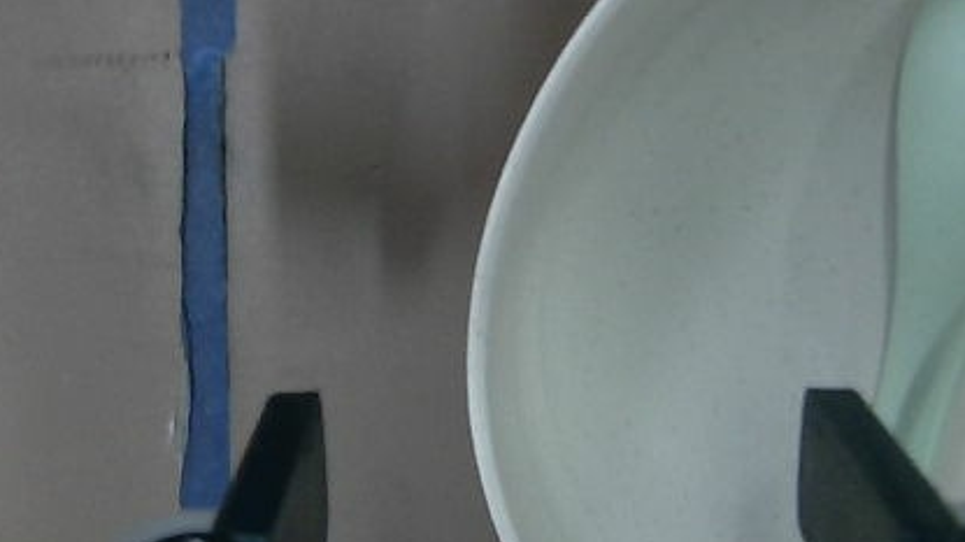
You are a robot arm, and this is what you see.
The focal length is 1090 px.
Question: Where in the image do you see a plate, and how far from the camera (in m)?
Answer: x=698, y=324, 0.204 m

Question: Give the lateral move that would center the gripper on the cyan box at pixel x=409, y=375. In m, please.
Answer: Not visible

